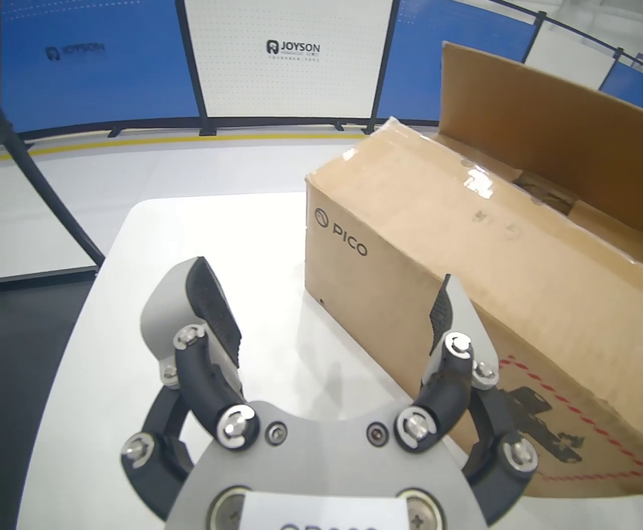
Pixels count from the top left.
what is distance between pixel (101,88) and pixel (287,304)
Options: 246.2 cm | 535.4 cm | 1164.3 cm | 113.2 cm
246.2 cm
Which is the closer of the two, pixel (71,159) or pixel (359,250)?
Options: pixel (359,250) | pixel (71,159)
pixel (359,250)
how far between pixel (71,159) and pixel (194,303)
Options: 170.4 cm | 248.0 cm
248.0 cm
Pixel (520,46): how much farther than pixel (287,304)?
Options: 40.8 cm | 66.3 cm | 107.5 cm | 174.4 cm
174.4 cm
